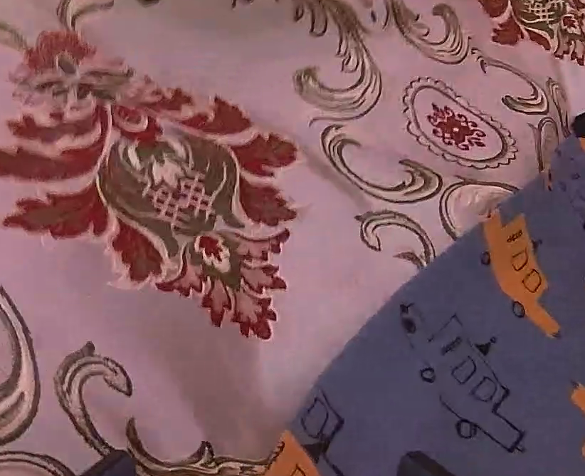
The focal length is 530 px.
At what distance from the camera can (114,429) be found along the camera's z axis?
163 millimetres

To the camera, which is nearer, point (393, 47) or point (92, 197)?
point (92, 197)

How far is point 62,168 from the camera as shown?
20.5 cm

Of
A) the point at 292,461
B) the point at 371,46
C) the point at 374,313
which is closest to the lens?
the point at 292,461

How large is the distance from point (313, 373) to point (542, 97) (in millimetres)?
279

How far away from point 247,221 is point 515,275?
16.4cm

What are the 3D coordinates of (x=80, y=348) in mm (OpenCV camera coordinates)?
(-73, 36, 168)

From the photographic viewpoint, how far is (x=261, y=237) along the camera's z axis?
0.846 feet

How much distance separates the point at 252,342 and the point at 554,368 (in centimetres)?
17.1

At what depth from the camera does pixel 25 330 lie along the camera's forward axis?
158 mm

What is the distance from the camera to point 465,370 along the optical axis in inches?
10.16

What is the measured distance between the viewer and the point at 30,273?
0.554 ft

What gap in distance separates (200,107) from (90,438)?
0.595 ft

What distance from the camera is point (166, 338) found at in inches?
7.73

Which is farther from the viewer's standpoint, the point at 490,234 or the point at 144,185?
the point at 490,234

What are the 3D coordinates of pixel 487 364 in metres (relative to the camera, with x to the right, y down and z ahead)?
(0.105, 0.064, 0.263)

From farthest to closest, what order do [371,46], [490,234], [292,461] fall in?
1. [371,46]
2. [490,234]
3. [292,461]

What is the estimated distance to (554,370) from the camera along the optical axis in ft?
0.87

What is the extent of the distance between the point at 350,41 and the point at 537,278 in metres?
0.19

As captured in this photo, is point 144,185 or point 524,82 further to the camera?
point 524,82

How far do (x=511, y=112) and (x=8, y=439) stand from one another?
359 mm

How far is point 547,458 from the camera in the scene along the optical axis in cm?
22.7

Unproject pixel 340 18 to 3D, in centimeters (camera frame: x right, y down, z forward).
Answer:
(3.2, -14.4, 32.3)
